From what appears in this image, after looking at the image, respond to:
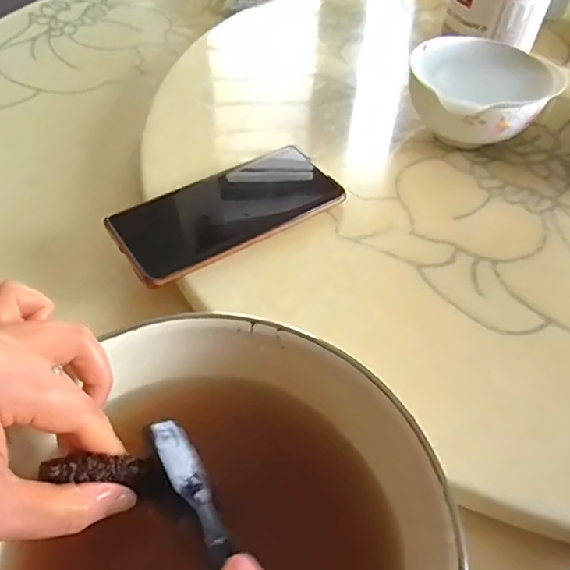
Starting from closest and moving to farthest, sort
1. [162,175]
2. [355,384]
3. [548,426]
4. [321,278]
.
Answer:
[355,384] → [548,426] → [321,278] → [162,175]

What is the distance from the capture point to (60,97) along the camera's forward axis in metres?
0.550

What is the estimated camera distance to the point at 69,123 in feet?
1.693

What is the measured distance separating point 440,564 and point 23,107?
0.525 meters

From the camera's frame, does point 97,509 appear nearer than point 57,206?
Yes

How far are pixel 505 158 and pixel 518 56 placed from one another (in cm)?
8.2

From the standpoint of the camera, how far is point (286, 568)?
0.876 ft

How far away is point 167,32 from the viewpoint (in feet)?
2.142

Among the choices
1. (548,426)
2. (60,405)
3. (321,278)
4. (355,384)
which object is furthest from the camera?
(321,278)

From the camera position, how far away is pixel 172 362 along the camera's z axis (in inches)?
11.36

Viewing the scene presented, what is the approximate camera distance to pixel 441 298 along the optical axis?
355mm

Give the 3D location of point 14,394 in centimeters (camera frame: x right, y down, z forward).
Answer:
(-9.9, 4.0, 20.1)

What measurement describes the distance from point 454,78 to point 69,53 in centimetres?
43.2

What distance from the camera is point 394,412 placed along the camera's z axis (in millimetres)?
257

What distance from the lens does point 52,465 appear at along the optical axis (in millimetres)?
224

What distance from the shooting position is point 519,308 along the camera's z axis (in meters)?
0.354

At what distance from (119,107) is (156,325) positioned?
33.9 cm

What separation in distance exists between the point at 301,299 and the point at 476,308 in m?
0.111

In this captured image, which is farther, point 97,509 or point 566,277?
point 566,277

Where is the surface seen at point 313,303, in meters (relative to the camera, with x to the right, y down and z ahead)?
(0.018, 0.012, 0.350)

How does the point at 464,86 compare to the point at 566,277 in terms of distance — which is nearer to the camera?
the point at 566,277

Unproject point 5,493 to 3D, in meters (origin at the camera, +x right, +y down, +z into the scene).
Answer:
(-0.102, 0.076, 0.201)

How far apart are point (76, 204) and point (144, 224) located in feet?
0.347
